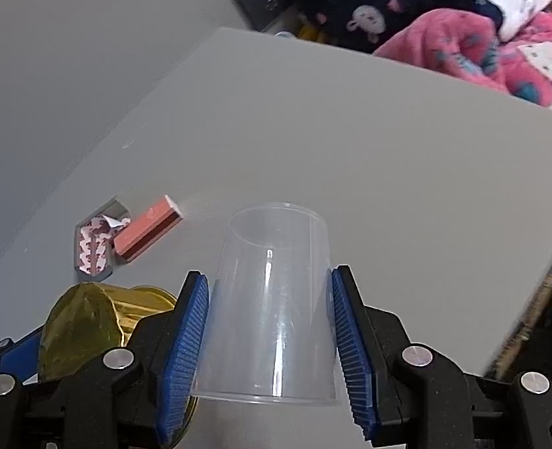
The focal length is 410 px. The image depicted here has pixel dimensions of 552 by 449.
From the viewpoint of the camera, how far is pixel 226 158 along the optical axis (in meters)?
0.364

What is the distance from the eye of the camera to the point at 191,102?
44.7 centimetres

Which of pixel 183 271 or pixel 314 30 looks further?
pixel 314 30

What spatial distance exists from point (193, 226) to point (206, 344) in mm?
231

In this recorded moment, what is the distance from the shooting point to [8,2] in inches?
13.16

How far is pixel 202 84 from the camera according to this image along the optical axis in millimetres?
459

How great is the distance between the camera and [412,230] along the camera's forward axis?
9.72 inches

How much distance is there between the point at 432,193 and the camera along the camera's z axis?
252 millimetres

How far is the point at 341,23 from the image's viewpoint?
474 millimetres

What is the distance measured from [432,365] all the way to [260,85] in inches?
14.71

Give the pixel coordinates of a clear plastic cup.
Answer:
[272,304]

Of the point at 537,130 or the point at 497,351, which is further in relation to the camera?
the point at 537,130

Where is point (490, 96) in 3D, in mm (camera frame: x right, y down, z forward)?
(164, -94, 264)

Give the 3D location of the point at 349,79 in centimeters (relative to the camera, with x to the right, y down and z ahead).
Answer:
(6.8, -13.0, 34.5)

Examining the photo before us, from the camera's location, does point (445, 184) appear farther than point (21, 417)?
Yes

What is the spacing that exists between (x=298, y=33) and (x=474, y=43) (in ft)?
1.018

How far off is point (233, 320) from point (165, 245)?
241 millimetres

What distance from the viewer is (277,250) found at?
0.406ft
